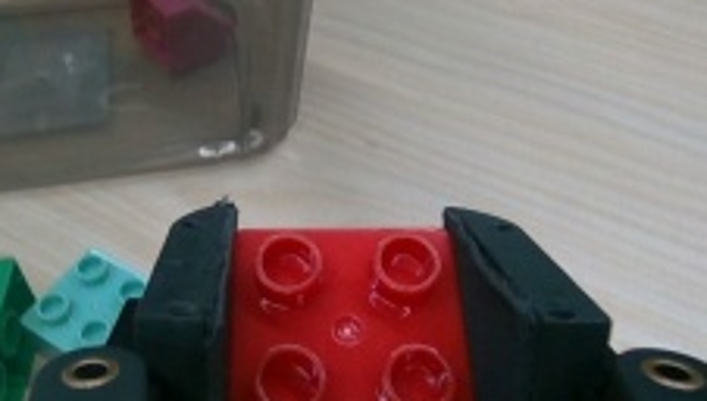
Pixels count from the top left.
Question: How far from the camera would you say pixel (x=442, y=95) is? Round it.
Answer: ~12 inches

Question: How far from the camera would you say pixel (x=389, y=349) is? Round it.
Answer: ~4 inches

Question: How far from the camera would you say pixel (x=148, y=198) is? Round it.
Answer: ~9 inches

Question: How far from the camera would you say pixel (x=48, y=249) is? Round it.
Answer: ~9 inches

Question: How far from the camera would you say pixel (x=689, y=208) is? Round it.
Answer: ~10 inches

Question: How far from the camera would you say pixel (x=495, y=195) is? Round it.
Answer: ~10 inches

